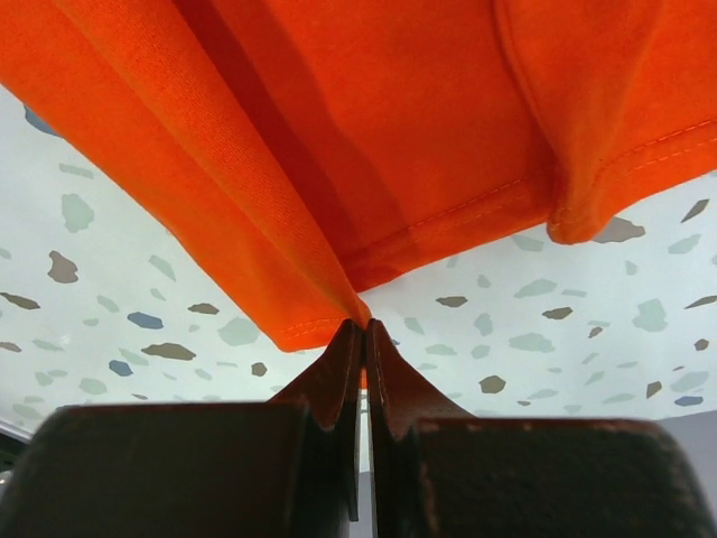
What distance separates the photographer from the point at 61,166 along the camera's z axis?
0.476 feet

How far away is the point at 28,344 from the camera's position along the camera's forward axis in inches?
8.70

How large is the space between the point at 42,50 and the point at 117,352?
15.8 cm

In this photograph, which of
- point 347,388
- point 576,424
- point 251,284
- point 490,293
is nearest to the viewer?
point 576,424

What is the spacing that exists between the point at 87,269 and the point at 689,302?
256mm

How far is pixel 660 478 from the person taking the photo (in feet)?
0.100

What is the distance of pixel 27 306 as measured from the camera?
0.653 ft

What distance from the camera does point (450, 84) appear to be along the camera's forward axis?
121 millimetres

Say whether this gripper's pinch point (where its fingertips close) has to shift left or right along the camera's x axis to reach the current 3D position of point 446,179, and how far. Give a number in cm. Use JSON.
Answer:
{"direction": "right", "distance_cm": 2.7}

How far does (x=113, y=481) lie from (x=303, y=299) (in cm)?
14.1

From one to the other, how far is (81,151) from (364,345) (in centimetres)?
10.2

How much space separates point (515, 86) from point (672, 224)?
0.286 ft

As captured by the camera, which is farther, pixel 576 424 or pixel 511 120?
pixel 511 120

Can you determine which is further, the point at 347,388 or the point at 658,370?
the point at 658,370

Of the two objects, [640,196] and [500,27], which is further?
[640,196]

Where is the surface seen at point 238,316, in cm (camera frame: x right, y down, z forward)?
(-5.9, 1.9, 20.2)

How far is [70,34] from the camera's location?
0.351 ft

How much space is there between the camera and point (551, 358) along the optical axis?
0.222m

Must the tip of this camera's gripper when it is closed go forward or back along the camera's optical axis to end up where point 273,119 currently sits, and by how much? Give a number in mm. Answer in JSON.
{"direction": "back", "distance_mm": 22}

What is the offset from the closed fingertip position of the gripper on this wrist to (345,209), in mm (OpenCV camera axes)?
(-6, -41, 1)

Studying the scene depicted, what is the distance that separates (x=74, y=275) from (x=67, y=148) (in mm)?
65

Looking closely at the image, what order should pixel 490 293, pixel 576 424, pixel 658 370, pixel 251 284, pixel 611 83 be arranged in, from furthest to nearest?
1. pixel 658 370
2. pixel 490 293
3. pixel 251 284
4. pixel 611 83
5. pixel 576 424

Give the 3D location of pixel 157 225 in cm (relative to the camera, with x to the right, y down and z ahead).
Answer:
(-7.8, -1.9, 16.4)

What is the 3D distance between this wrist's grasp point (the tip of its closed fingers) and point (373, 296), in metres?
0.042

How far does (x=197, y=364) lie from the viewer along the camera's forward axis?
0.232m

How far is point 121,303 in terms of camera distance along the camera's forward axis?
7.73 inches

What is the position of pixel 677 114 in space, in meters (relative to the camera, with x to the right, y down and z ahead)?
(0.088, -0.046, 0.123)
